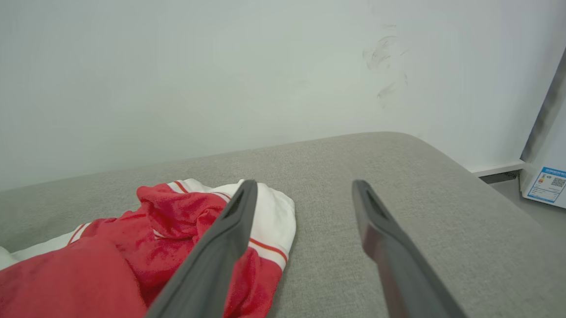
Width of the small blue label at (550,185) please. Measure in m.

0.075 meters

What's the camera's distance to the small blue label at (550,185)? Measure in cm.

64.0 centimeters

